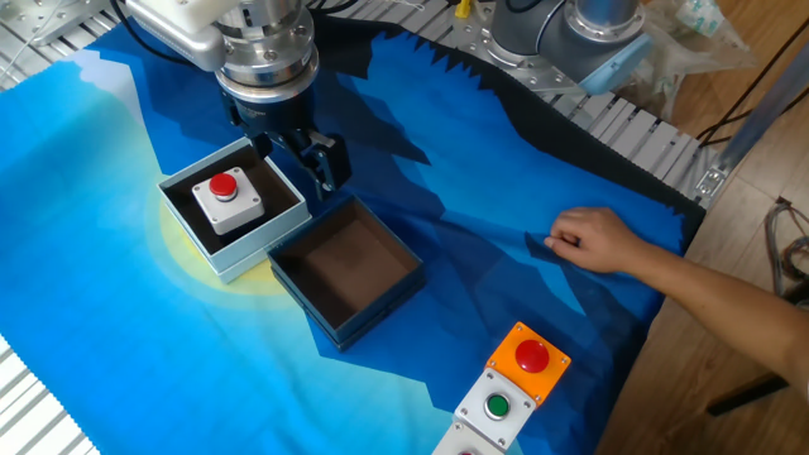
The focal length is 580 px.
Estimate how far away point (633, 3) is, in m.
0.77
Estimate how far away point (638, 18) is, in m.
0.81
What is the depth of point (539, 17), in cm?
90.2
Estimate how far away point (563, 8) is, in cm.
88.4
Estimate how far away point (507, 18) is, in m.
0.94
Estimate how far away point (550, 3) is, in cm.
89.2
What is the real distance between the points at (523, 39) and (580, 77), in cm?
12.1
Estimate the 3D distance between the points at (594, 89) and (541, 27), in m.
0.13
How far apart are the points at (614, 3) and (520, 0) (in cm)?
17.4
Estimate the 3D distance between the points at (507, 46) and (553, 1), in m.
0.12
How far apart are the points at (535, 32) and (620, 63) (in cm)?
14.6
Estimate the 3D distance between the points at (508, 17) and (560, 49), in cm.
10.9
